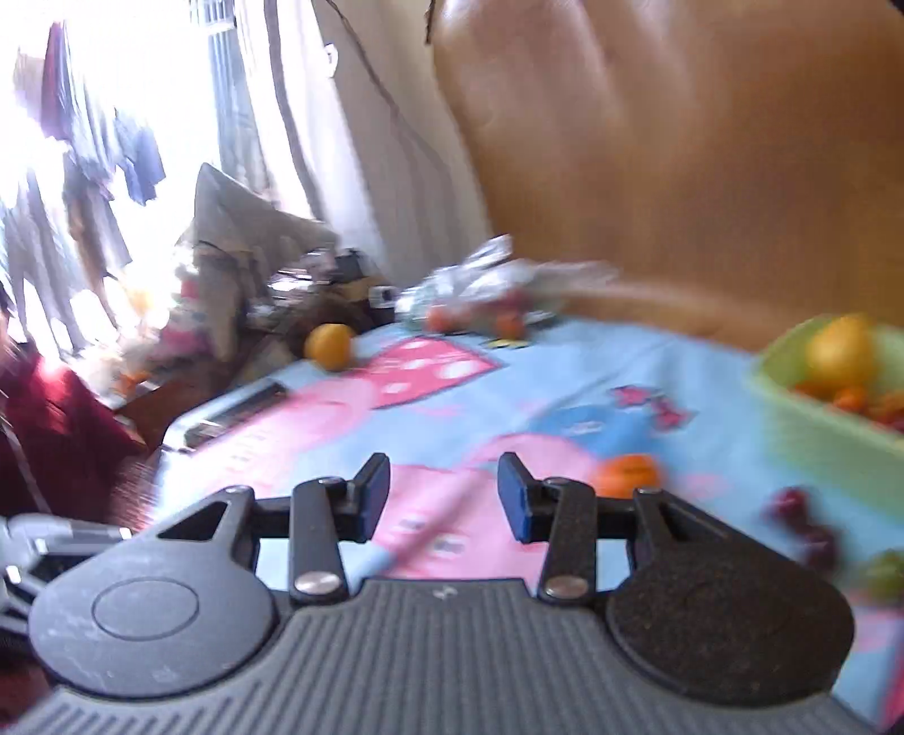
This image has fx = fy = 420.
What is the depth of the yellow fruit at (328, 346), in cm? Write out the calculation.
Physical size ≈ 6.2 cm
Edges: (327, 370), (330, 324)
Size in the image = √((330 − 327)² + (370 − 324)²) = 46 px
Distance = focal length × physical size ÷ size in the image = 420 × 6.2 ÷ 46 = 56.6 cm
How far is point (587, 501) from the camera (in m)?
0.084
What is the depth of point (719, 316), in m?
0.374
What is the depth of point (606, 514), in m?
0.085
